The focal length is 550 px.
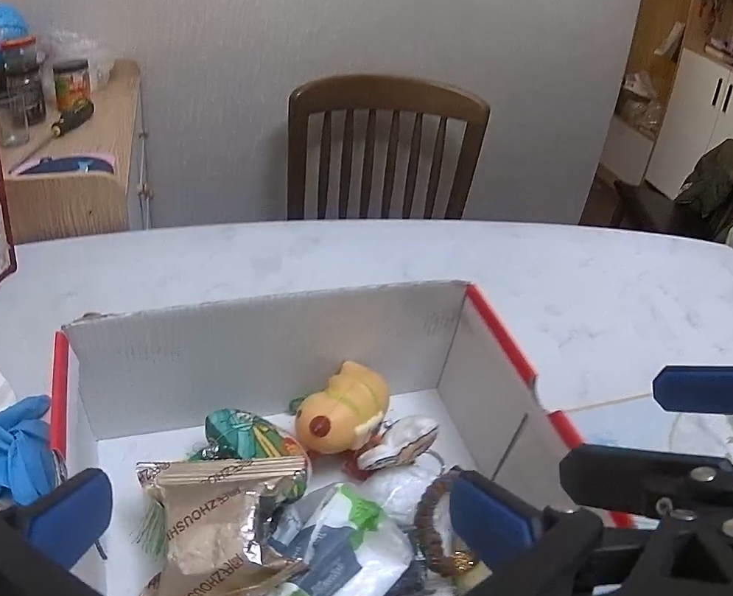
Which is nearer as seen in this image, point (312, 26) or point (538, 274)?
point (538, 274)

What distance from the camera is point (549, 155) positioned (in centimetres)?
146.5

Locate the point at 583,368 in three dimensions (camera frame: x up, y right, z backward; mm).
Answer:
(-66, 219, -518)

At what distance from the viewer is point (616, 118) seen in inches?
110.18

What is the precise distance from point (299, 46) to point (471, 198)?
24.81 inches

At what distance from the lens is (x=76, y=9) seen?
89.9 centimetres

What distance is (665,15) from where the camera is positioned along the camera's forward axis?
235.1cm

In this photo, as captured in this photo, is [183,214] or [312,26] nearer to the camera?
[312,26]

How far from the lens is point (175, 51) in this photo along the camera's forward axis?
102.8cm

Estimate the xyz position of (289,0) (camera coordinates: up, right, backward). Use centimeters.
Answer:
(63.4, -14.0, -103.7)

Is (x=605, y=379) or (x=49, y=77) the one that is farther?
(x=49, y=77)

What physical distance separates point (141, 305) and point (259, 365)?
0.594ft

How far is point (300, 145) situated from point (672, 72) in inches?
93.21

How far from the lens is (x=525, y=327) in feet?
1.814

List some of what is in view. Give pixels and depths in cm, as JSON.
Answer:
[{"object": "white table", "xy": [591, 281], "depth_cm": 65.0}, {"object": "shiny snack bag", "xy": [216, 531], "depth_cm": 25.0}, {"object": "box", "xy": [451, 325], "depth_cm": 41.5}, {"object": "yellow toy", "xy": [345, 406], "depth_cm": 35.4}]

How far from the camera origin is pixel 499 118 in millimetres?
1348

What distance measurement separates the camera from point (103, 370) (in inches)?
12.96

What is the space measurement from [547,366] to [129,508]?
0.390 metres
